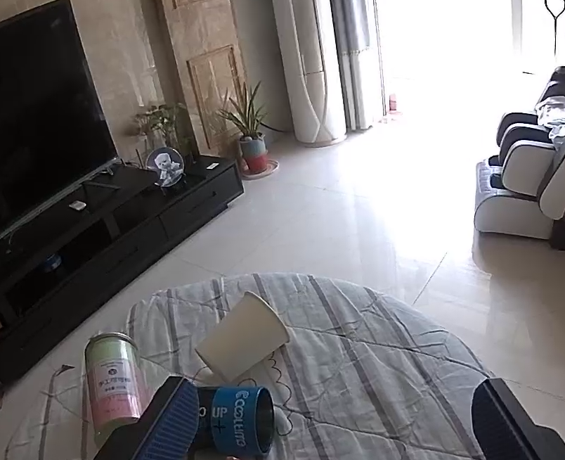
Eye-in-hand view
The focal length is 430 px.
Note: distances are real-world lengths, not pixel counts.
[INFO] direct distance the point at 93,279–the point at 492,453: 1.9 meters
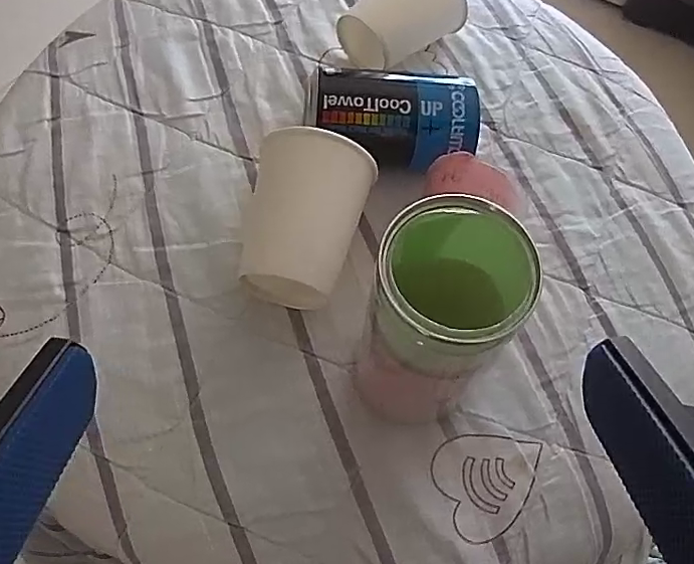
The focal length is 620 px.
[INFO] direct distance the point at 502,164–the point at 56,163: 0.3 meters
